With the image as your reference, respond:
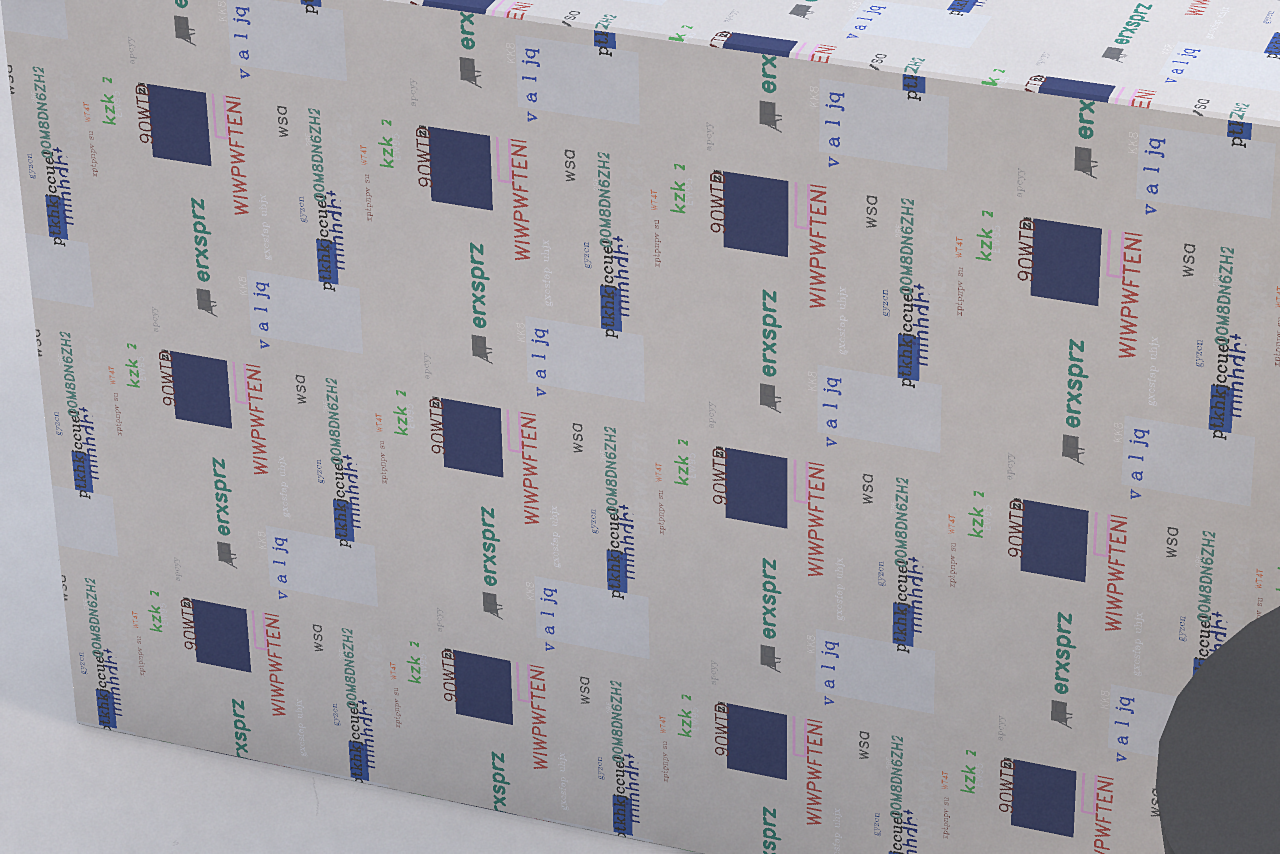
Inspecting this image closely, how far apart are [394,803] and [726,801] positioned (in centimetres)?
7.5

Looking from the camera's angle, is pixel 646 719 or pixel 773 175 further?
pixel 646 719

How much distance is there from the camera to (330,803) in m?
0.846

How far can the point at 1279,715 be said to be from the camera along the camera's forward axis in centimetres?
63.4

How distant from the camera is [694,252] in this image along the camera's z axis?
75.7 centimetres

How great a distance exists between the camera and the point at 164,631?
85.0 cm

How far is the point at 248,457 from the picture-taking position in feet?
2.687

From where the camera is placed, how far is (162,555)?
840 millimetres

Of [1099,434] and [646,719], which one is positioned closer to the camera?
[1099,434]

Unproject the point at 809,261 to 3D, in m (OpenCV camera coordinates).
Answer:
(0.032, -0.031, 0.749)

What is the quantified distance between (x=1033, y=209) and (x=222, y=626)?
0.214m

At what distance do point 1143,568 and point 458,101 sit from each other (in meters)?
0.157

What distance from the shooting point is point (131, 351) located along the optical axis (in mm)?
817

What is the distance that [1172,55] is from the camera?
725mm

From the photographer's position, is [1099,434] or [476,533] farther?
[476,533]

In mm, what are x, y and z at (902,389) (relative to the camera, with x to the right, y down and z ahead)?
(49, -7, 755)

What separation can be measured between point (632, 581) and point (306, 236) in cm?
9.4

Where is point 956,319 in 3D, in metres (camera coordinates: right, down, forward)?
(0.059, -0.020, 0.743)

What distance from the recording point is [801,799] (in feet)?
2.661

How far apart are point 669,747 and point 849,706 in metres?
0.043

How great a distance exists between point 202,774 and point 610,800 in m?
0.092
